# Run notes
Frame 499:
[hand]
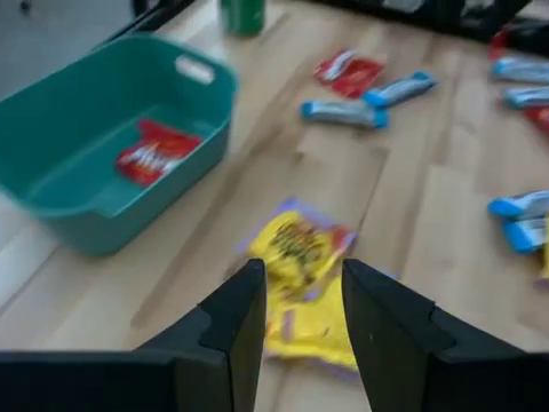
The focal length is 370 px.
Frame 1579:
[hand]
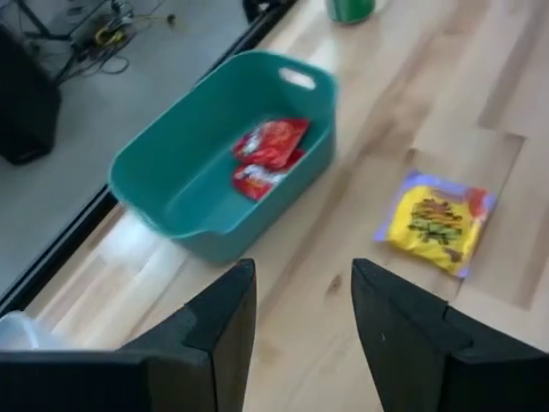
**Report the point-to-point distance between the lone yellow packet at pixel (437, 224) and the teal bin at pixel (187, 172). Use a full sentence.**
In the real scene, the lone yellow packet at pixel (437, 224) and the teal bin at pixel (187, 172) are separated by 26 centimeters, point to point.

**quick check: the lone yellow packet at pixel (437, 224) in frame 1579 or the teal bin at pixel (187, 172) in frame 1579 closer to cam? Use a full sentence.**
Weighing the lone yellow packet at pixel (437, 224) in frame 1579 against the teal bin at pixel (187, 172) in frame 1579 for camera distance, the nearer is the lone yellow packet.

